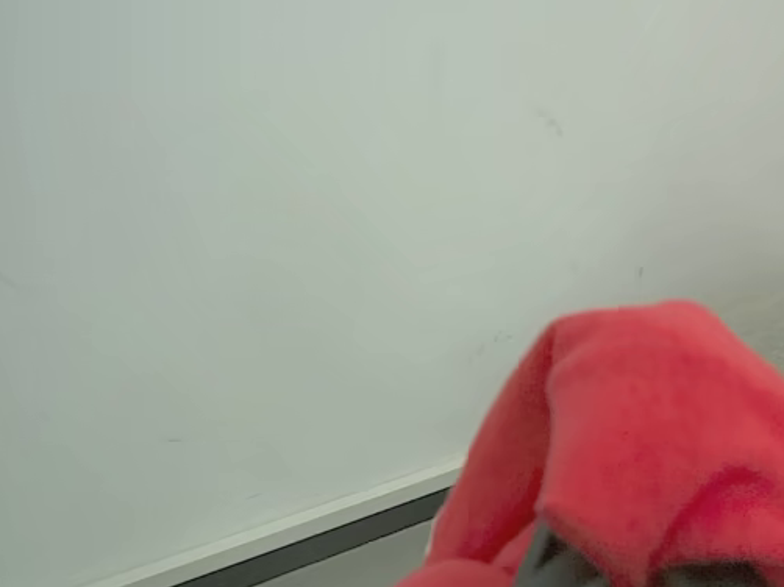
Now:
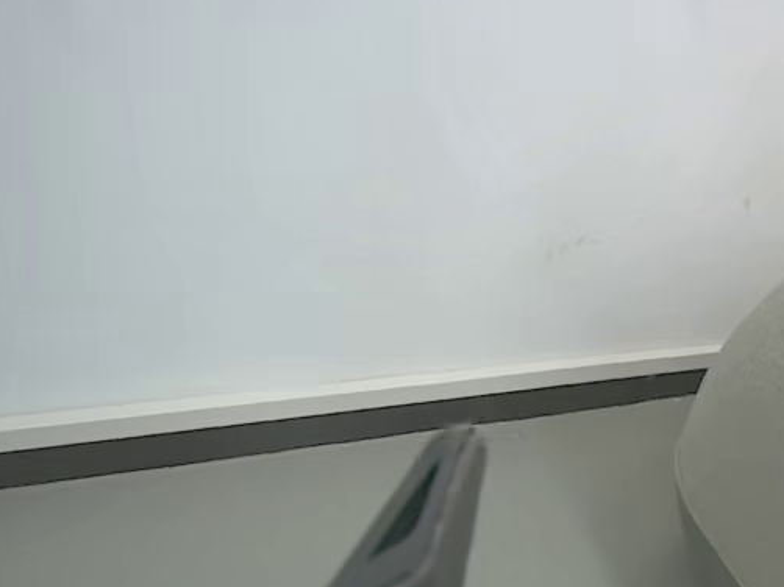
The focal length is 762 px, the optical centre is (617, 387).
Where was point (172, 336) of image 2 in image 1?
[152, 507]
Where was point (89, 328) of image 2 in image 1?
[78, 518]
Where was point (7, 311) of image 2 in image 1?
[3, 521]
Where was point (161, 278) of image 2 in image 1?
[133, 462]
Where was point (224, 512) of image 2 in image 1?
out of view
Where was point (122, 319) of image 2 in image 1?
[105, 503]
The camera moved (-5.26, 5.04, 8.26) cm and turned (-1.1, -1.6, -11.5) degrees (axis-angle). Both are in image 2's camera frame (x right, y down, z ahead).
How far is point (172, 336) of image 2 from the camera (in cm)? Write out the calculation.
Match in image 1: (152, 507)
Lens distortion: small
With the camera's turn undone = (152, 507) rotated by (1.1, 1.6, 11.5) degrees = (169, 399)
Disparity in y = 399 − 336 = 63 px
Pixels from centre = 399 − 387 = 12 px
Depth = (focal length × move down − pixels from centre × move ahead) ÷ disparity = (762 × 5.04 − 12 × 8.26) ÷ 63 = (3840.48 − 99.12) ÷ 63 = 3741.36 ÷ 63 = 59.4 cm
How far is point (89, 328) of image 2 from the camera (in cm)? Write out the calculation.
Match in image 1: (78, 518)
Lens distortion: too large to triangulate
Depth by eye ≈ 55.7 cm
